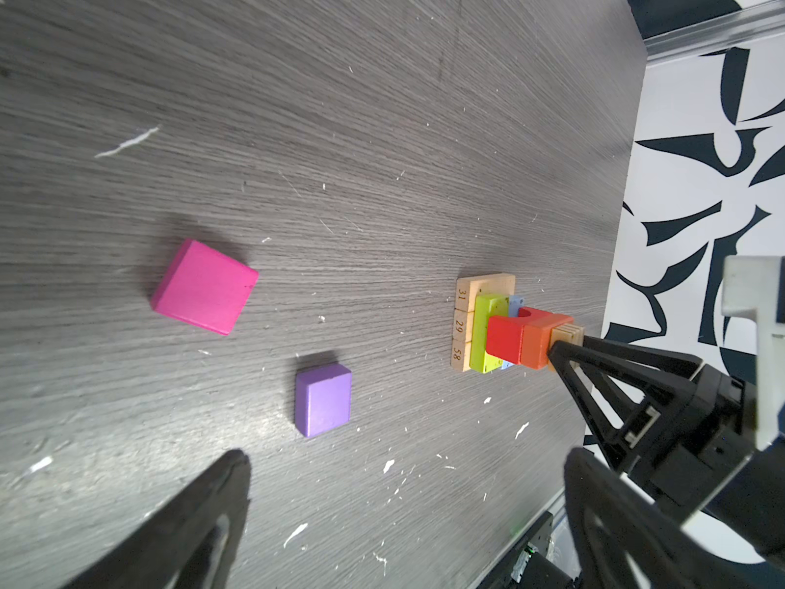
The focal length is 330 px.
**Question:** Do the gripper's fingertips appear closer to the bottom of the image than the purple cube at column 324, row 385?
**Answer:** Yes

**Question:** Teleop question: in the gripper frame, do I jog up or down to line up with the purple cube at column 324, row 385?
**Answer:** Down

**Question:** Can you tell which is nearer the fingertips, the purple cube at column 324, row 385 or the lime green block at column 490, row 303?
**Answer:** The purple cube

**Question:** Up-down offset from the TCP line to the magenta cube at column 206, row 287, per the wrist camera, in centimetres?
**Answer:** Up 2.5 centimeters

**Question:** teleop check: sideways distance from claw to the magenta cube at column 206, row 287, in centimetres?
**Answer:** Left 8.0 centimeters

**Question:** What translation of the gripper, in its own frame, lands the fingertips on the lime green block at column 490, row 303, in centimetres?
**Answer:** Right 7.5 centimeters, down 4.9 centimeters and forward 17.2 centimeters

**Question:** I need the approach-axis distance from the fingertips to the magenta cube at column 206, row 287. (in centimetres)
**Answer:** 5.9 centimeters

